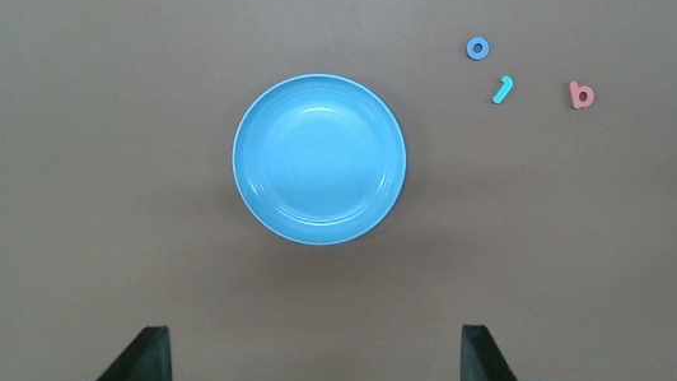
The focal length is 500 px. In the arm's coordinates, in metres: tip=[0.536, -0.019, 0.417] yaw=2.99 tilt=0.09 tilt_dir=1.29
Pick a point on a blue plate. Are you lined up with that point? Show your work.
Blue plate: at (317, 156)
Spot straight below the gripper: (344, 137)
Error right in the image ~ -0.032 m
Error up in the image ~ -0.021 m
Image right, in the arm's axes = (cos(yaw), sin(yaw)) = (cos(2.99), sin(2.99)) = (-0.989, 0.151)
Image up, in the arm's axes = (-sin(yaw), cos(yaw)) = (-0.151, -0.989)
Move = error right * image right + error up * image up = -0.032 * (-0.989, 0.151) + (-0.021) * (-0.151, -0.989) = (0.035, 0.016) m
Goal = tip + move = (0.536, -0.019) + (0.035, 0.016) = (0.571, -0.003) m
Distance to move = sqrt(0.035**2 + 0.016**2) = 0.038 m
Lined up (within 0.02 m)? 0.038 >= 0.02, so no
